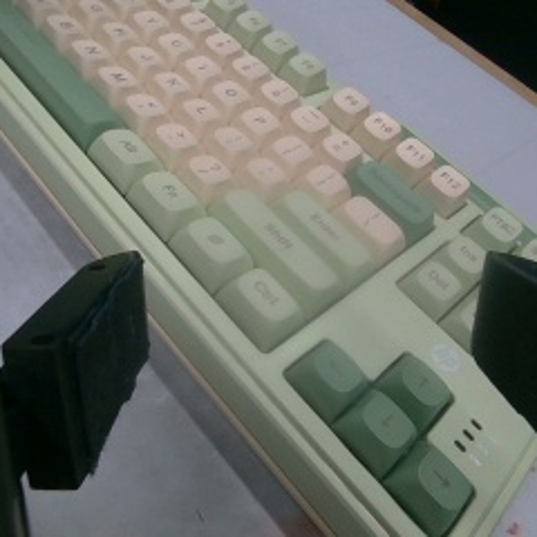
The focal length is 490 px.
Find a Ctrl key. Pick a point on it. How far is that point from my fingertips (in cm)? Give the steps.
Where the fingertips would meet: pixel (310, 297), depth ≈ 11.2 cm
Ctrl key: pixel (253, 298), depth ≈ 14.1 cm
Forward = object depth − fingertip depth = 14.1 − 11.2 = 2.9 cm
Right of the fingertips ≈ -1.4 cm
Down from the fingertips ≈ 0.2 cm
Total distance = √(forward² + right² + down²) = √(2.9² + (-1.4)² + 0.2²) = 3.2 cm
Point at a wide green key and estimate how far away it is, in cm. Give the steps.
Pixel: (41, 66)
Opposite edges: (22, 79), (54, 51)
Size in pixels = √((54 − 22)² + (79 − 51)²) = 43 px
Actual size ≈ 1.6 cm
Distance = focal length × actual size ÷ size in pixels = 490 × 1.6 ÷ 43 = 18.2 cm
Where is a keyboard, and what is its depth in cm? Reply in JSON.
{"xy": [218, 162], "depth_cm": 17.3}
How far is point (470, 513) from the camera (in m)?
0.126
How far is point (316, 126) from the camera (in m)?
0.199
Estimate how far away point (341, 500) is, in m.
0.120
